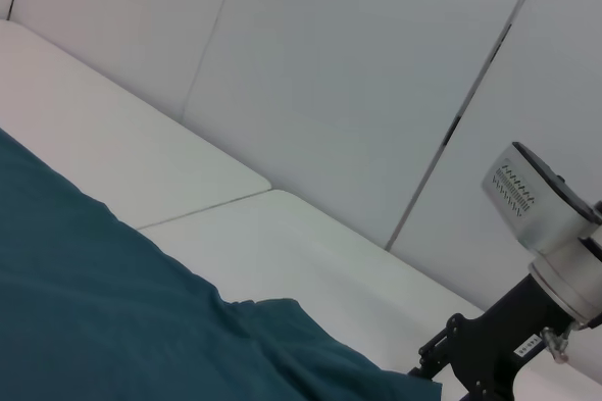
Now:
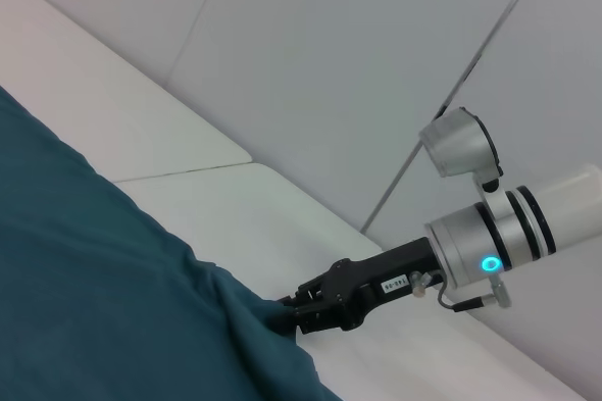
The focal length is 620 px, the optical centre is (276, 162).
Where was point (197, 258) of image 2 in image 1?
[224, 299]
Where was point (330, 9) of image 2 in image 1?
[334, 32]
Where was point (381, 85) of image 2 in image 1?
[391, 102]
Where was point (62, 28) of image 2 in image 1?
[76, 73]
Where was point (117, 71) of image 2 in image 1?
[132, 111]
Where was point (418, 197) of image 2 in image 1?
[440, 210]
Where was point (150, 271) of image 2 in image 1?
[179, 319]
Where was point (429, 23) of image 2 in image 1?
[433, 38]
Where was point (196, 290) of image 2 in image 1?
[225, 333]
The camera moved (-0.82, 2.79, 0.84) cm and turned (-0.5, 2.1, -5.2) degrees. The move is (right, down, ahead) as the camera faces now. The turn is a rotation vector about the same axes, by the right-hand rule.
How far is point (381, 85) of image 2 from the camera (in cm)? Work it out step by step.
Same point in image 1: (391, 102)
Lens distortion: small
With the camera's turn undone = (391, 102) rotated by (0.5, -2.1, 5.2) degrees = (373, 107)
Disparity in y = 107 - 85 = 22 px
Pixels from centre = 107 - 162 = -55 px
Depth = (focal length * move down - pixels from centre * move ahead) / disparity = (620 * 2.79 - (-55) * 0.84) / 22 = (1729.8 - (-46.2)) / 22 = 1776 / 22 = 80.7 cm
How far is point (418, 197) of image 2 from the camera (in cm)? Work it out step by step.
Same point in image 1: (440, 210)
Lens distortion: small
With the camera's turn undone = (440, 210) rotated by (0.5, -2.1, 5.2) degrees = (411, 218)
Disparity in y = 218 - 197 = 21 px
Pixels from centre = 218 - 162 = 56 px
Depth = (focal length * move down - pixels from centre * move ahead) / disparity = (620 * 2.79 - 56 * 0.84) / 21 = (1729.8 - 47.04) / 21 = 1682.76 / 21 = 80.1 cm
